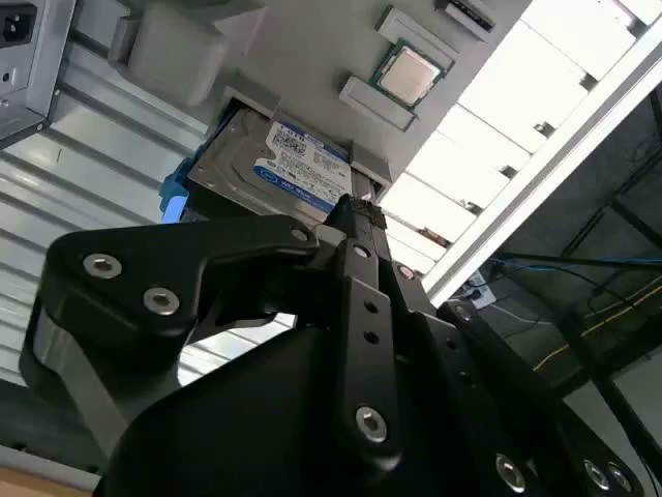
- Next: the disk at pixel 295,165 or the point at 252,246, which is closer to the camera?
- The nearer to the camera, of the disk at pixel 295,165 and the point at 252,246, is the point at 252,246.
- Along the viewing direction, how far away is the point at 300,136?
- The point at 300,136 lies at roughly 276 mm from the camera.
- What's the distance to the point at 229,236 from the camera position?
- The range from the camera to the point at 229,236 is 97 mm.
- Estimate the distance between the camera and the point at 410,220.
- Seen from the camera, the point at 410,220 lies at a depth of 355 mm.
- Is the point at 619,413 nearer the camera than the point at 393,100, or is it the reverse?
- Between the point at 619,413 and the point at 393,100, the one that comes first in depth is the point at 393,100.
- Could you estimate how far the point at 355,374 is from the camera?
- Relative to the camera, the point at 355,374 sits at a depth of 73 mm.
